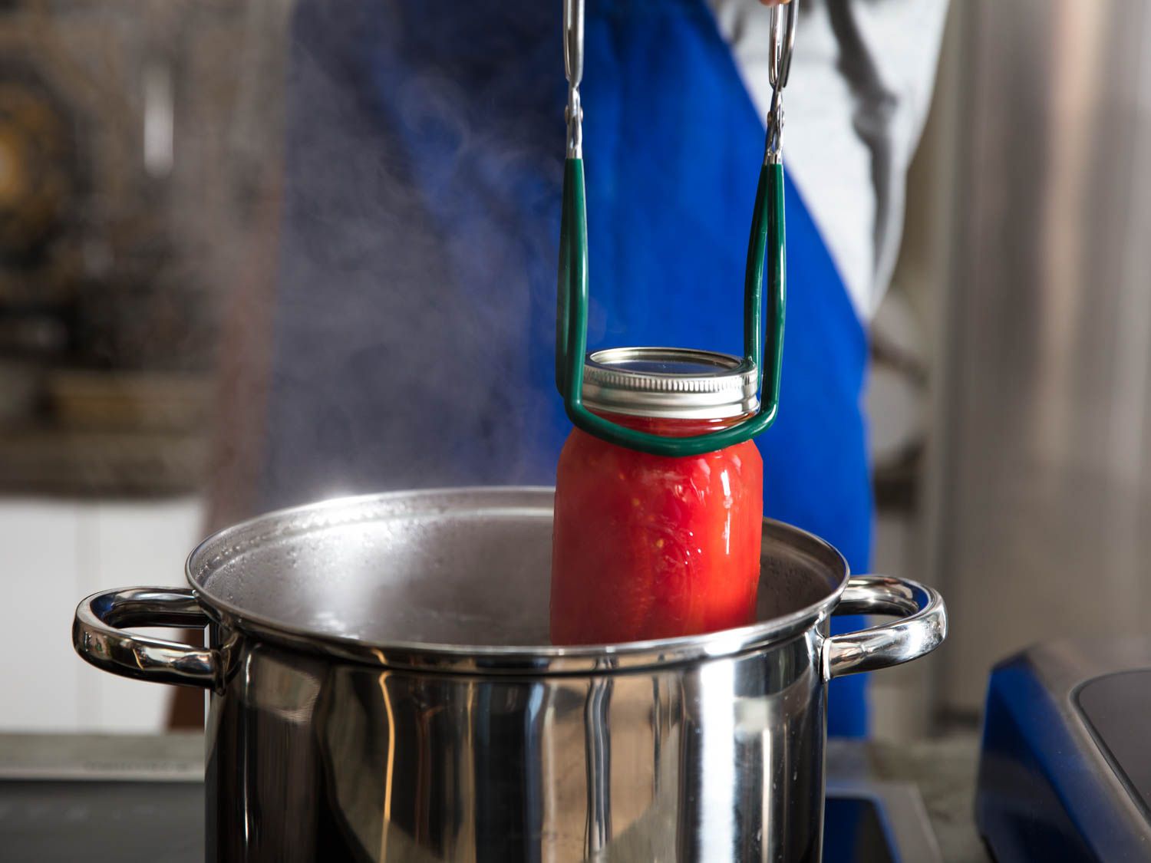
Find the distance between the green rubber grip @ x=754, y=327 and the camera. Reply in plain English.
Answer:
About 77.8cm from the camera.
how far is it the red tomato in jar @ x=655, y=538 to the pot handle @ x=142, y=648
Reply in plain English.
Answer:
I'd say 21.9cm.
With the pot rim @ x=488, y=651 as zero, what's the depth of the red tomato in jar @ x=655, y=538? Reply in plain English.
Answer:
Around 12.3cm, I think.
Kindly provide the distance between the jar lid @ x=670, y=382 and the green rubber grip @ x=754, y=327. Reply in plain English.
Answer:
Around 8.4cm, point to point.
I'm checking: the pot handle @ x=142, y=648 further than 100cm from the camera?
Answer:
No.
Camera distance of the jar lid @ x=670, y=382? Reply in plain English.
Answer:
The jar lid @ x=670, y=382 sits about 71.1cm away.
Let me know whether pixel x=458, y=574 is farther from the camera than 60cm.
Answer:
Yes.
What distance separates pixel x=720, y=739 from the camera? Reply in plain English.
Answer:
I'd say 65.7cm.
